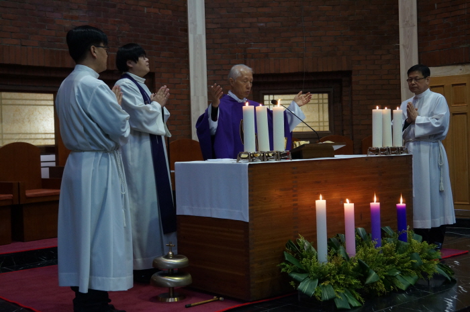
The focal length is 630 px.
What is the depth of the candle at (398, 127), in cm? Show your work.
Endpoints: (398, 107), (396, 147)
Real size ~ 33.4 cm
Size in pixels = sqrt((398 - 396)**2 + (147 - 107)**2) = 40 px
Distance = focal length * real size / size in pixels = 630 * 33.4 / 40 = 526.0 cm
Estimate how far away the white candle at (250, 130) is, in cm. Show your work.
Endpoints: (248, 101), (249, 152)
Real size ~ 34.2 cm
Size in pixels = sqrt((249 - 248)**2 + (152 - 101)**2) = 51 px
Distance = focal length * real size / size in pixels = 630 * 34.2 / 51 = 422.5 cm
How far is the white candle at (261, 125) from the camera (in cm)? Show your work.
Endpoints: (260, 105), (264, 151)
Real size ~ 31.8 cm
Size in pixels = sqrt((264 - 260)**2 + (151 - 105)**2) = 46 px
Distance = focal length * real size / size in pixels = 630 * 31.8 / 46 = 435.5 cm
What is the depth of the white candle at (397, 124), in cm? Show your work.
Endpoints: (398, 107), (396, 147)
Real size ~ 33.3 cm
Size in pixels = sqrt((398 - 396)**2 + (147 - 107)**2) = 40 px
Distance = focal length * real size / size in pixels = 630 * 33.3 / 40 = 524.5 cm
